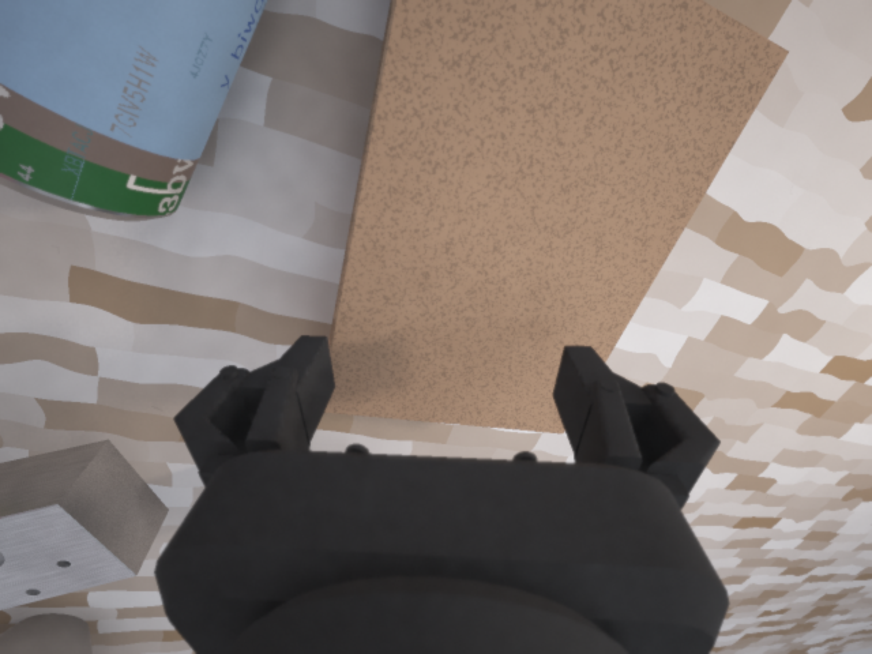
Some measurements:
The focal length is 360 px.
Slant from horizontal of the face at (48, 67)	9 degrees
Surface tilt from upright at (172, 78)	38 degrees
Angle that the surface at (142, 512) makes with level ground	90 degrees
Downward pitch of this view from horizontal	59 degrees
